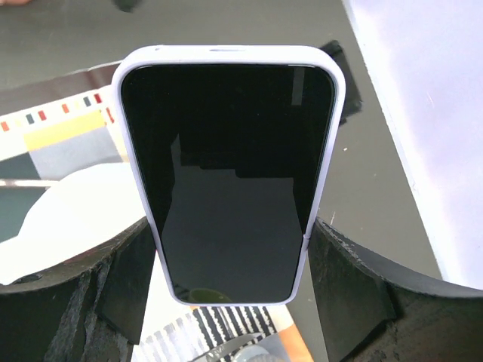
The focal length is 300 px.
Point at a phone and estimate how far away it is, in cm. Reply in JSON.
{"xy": [229, 127], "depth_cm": 10.1}
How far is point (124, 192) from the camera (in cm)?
37.2
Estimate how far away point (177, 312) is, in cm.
39.2
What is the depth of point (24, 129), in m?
0.364
